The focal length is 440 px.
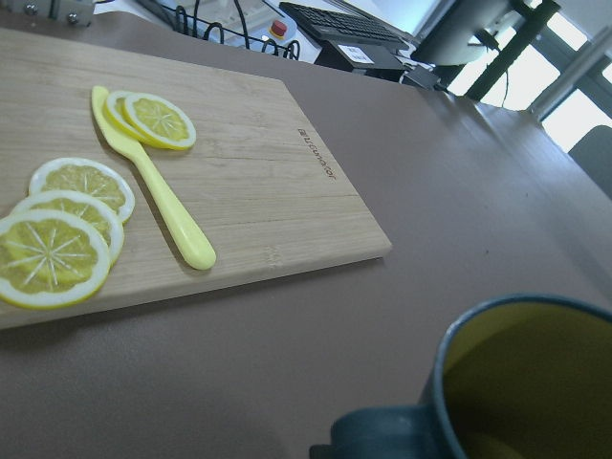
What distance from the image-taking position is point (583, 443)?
15.9cm

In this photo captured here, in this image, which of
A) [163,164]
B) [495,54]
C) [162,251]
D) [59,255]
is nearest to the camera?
[59,255]

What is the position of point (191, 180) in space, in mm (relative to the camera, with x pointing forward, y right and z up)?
(327, -84, 38)

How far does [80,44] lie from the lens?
14.12 inches

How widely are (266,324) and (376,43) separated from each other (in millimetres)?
1002

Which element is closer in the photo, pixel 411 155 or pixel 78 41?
pixel 78 41

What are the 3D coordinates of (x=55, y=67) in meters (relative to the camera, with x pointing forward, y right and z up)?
(0.326, -0.184, 0.121)

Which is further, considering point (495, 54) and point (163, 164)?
point (495, 54)

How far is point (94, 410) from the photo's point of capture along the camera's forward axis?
21.5 centimetres

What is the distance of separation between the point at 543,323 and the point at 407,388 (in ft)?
0.71

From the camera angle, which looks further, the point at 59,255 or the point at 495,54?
the point at 495,54

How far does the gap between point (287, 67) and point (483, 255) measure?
345 millimetres

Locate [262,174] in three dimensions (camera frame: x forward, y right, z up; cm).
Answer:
(37.7, -3.7, 4.9)

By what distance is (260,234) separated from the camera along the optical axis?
1.085ft

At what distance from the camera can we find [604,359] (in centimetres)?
14.1

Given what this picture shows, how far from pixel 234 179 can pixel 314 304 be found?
11.7 centimetres

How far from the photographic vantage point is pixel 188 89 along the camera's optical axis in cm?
39.9

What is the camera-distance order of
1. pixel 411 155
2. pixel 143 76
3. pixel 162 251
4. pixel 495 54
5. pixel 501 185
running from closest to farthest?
1. pixel 162 251
2. pixel 143 76
3. pixel 411 155
4. pixel 501 185
5. pixel 495 54

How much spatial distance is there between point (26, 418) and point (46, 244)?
83 mm

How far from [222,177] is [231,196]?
0.02 meters

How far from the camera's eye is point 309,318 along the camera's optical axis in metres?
0.33

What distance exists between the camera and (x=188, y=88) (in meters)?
0.40

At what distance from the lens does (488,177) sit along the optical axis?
2.387 feet
